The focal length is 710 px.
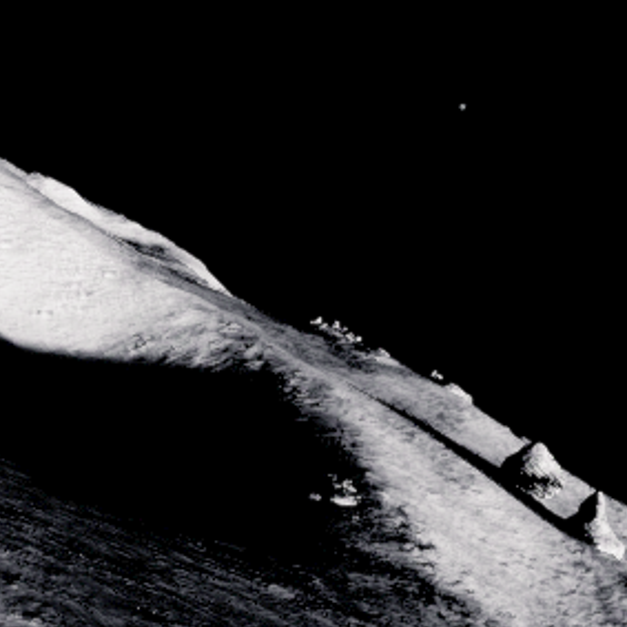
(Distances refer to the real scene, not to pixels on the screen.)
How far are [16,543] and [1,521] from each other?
842 mm

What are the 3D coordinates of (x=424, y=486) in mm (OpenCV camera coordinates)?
(10358, 17133, 67818)

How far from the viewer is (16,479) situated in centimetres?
1429

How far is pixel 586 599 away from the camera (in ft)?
221

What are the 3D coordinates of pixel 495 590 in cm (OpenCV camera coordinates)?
(1295, 2036, 5044)

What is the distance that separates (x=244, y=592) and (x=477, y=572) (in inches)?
1583

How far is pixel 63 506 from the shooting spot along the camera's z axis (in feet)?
47.2

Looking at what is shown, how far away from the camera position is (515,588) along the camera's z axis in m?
57.7

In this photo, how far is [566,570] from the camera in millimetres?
71958

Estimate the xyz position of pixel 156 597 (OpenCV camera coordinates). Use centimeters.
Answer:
(-265, 481, 1107)

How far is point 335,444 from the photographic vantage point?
65.5 metres

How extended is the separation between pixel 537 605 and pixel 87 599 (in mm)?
56358

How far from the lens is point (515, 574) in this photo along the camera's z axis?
61.8 meters

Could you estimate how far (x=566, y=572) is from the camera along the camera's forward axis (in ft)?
234

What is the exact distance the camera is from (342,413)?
75163mm
